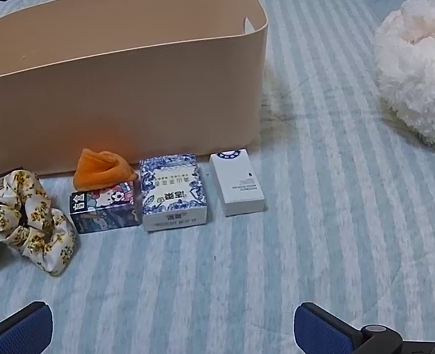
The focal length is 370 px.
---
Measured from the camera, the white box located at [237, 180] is 29.8 centimeters away.
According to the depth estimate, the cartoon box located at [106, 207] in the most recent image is 26.9 centimeters from the camera.
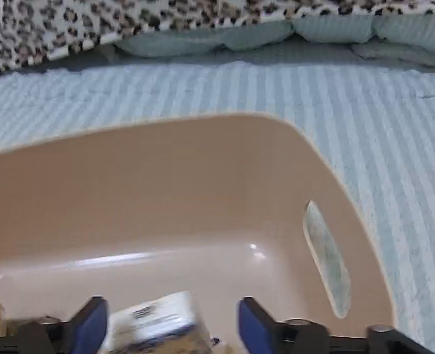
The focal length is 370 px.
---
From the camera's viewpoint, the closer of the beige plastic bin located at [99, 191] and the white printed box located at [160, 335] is the white printed box.
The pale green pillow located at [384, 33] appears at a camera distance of 56.4 centimeters.
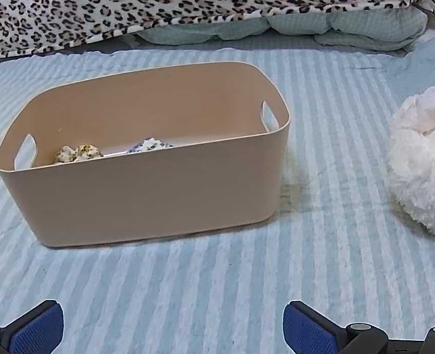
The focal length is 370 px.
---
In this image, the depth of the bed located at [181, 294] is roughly 33.3 centimeters.
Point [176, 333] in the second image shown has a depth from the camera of 11.4 centimeters.
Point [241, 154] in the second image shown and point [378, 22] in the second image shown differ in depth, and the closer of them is point [241, 154] in the second image shown.
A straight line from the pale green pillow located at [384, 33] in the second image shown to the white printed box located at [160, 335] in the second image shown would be 61.6 centimeters long.
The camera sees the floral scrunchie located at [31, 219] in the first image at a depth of 25.1 centimeters.
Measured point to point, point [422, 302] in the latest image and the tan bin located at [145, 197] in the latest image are 28.3 centimeters apart.
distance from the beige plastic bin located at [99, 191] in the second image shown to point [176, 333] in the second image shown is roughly 18.2 centimeters
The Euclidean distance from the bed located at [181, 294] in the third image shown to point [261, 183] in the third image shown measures 12.7 centimeters.
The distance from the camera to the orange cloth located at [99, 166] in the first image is 27.4 centimeters.
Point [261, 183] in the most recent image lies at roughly 35.9 centimeters from the camera.
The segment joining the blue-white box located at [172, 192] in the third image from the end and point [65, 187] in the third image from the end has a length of 10.5 centimeters.
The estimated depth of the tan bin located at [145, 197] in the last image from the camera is 34.2 centimeters.
